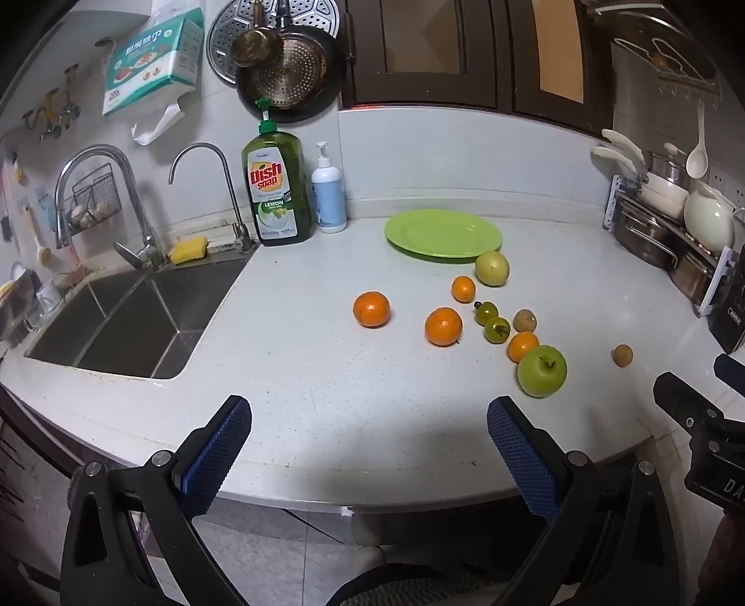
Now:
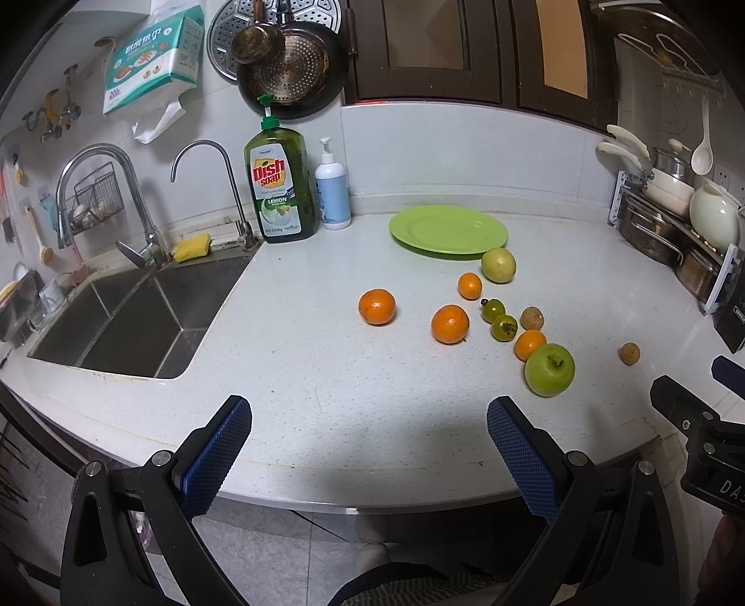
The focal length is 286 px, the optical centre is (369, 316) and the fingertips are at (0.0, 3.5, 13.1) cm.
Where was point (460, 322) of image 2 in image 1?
[453, 324]
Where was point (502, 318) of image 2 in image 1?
[495, 320]
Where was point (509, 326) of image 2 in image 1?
[501, 328]
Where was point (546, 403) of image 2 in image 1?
[539, 404]
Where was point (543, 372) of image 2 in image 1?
[536, 373]
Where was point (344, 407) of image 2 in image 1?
[339, 408]
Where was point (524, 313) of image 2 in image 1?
[517, 315]
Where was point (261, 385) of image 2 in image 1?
[257, 386]
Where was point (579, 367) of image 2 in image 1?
[571, 368]
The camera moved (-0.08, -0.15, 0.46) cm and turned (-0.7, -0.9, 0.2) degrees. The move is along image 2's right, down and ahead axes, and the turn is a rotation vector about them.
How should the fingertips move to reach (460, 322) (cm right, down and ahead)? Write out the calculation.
In image 1: (453, 324)
Lens distortion: small
Corrected for the turn = (453, 324) rotated by (0.7, 0.9, -0.2) degrees = (458, 320)
Disparity in x = 458 - 460 = -2 px, too small to triangulate
Estimated depth ≈ 28.1 cm
Right of the camera ≈ 9.3 cm
Down from the camera ≈ 0.6 cm
From the fingertips = (right, down, depth) - fingertips = (9.3, 0.6, 28.1) - (0.0, 3.5, 13.1) = (9.3, -2.9, 15.0) cm
Between the fingers? no
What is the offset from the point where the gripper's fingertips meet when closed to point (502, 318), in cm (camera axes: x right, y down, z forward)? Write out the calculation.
In image 1: (495, 320)
Lens distortion: small
Corrected for the turn = (495, 320) rotated by (0.7, 0.9, -0.2) degrees = (500, 316)
Disparity in x = 500 - 502 = -2 px, too small to triangulate
Estimated depth ≈ 28.6 cm
Right of the camera ≈ 14.5 cm
Down from the camera ≈ 0.2 cm
From the fingertips = (right, down, depth) - fingertips = (14.5, 0.2, 28.6) - (0.0, 3.5, 13.1) = (14.5, -3.3, 15.5) cm
Between the fingers? no
